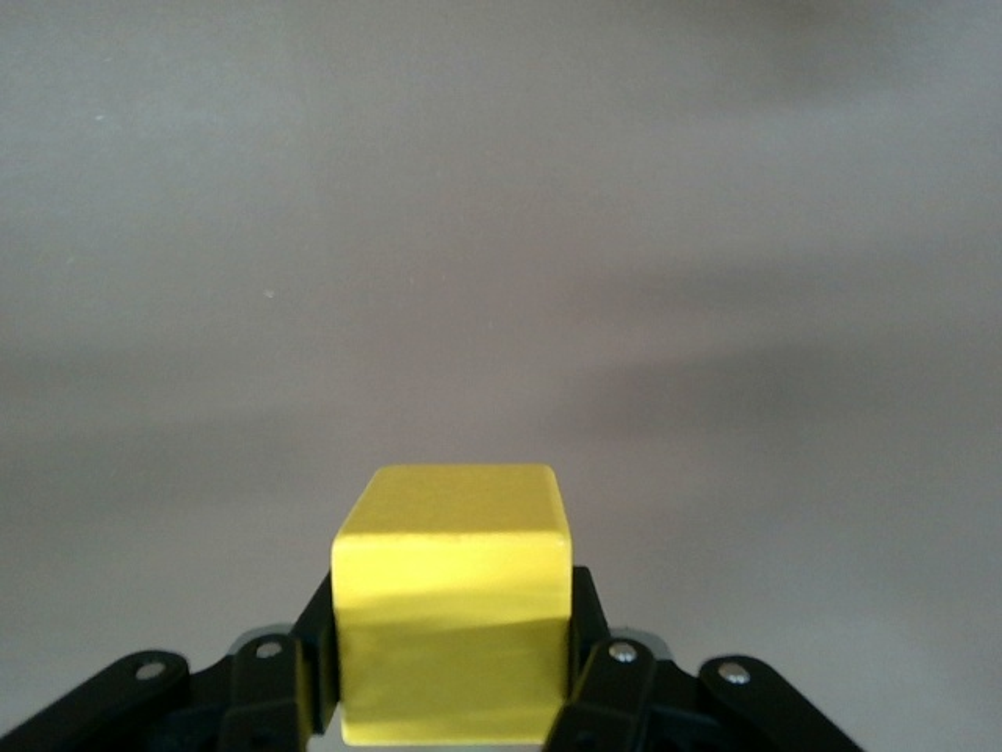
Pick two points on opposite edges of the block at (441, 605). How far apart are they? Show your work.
Actual size: about 5.0 cm
Endpoints: (334, 605), (570, 605)
Size in the image = 570 - 334 = 236 px
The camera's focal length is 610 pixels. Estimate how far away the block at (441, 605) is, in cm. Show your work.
Depth = focal length * actual size / size in the image = 610 * 5.0 / 236 = 12.9 cm
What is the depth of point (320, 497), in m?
0.472
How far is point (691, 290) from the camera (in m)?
0.431
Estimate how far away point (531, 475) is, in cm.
17.0
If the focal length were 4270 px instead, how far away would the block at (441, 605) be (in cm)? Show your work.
Depth = focal length * actual size / size in the image = 4270 * 5.0 / 236 = 90.5 cm
